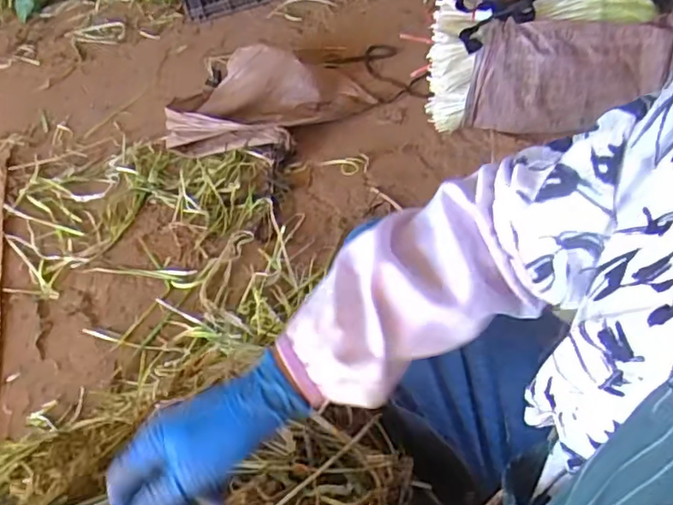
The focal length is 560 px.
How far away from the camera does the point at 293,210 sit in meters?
1.116

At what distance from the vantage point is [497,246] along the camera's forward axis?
368 mm

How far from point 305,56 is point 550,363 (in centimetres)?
126.0

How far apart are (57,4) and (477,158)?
1338mm

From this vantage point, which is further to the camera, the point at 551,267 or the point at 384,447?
the point at 384,447

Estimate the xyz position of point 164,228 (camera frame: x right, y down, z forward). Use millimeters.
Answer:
(-340, -47, 1116)

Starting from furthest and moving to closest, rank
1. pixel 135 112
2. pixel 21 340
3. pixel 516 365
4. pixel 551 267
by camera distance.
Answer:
pixel 135 112
pixel 21 340
pixel 516 365
pixel 551 267

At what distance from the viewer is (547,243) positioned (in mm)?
339

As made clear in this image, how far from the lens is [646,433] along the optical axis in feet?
0.841

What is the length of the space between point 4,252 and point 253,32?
32.67 inches

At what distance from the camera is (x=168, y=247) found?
109.1 cm

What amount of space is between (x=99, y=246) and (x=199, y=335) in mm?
328

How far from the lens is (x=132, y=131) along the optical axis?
1.311 metres

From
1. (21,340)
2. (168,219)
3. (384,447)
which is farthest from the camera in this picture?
(168,219)

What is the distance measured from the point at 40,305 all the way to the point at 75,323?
91mm

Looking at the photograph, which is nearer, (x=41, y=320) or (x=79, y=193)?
(x=41, y=320)

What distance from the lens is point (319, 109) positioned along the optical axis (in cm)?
127.2

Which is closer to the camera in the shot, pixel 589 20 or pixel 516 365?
pixel 516 365

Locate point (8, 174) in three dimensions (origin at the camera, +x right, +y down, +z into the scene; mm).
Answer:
(-736, -176, 1265)

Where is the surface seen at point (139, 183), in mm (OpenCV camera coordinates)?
(-419, -146, 1195)

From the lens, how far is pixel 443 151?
117.5 cm

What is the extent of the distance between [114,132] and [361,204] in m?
0.633

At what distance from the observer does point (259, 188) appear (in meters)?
1.155
